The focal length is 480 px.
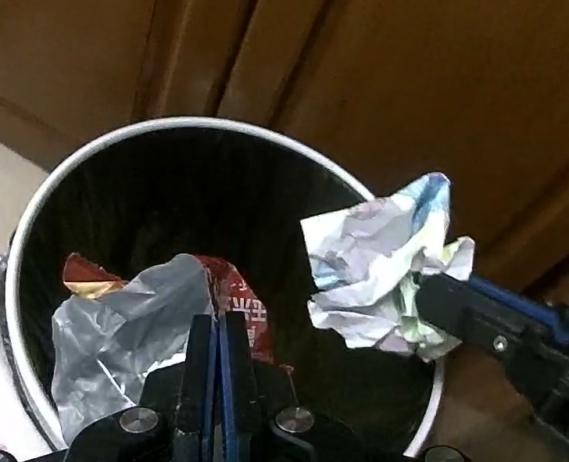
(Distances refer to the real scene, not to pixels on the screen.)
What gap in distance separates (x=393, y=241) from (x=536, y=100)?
33.3 centimetres

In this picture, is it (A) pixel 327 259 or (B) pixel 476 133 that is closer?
(A) pixel 327 259

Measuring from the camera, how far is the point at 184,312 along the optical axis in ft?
0.428

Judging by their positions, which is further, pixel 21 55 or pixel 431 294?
pixel 21 55

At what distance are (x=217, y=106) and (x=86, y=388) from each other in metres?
0.472

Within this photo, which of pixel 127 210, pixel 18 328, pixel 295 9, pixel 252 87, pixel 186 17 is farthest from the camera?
pixel 252 87

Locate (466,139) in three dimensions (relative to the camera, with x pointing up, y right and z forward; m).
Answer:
(0.091, 0.191, 0.472)

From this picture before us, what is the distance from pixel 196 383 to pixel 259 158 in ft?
0.625

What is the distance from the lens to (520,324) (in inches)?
5.78

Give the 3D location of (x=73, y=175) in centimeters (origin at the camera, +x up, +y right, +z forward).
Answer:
(2.4, -9.3, 20.0)

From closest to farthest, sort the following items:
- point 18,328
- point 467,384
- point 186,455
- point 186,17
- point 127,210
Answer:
point 186,455
point 18,328
point 127,210
point 186,17
point 467,384

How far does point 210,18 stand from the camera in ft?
1.509

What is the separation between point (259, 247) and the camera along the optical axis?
1.009 ft

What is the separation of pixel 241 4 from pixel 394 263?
1.182 feet

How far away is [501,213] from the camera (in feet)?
1.708

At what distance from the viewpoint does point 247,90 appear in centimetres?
51.8

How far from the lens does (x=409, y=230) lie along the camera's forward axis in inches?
7.37

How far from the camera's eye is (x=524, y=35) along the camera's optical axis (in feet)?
1.228

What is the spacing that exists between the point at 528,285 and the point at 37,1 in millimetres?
763

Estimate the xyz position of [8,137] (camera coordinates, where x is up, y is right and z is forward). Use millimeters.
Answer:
(164, -484, 740)

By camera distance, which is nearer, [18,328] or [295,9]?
[18,328]

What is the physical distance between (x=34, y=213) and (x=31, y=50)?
0.525 metres

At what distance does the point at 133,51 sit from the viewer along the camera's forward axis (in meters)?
0.522
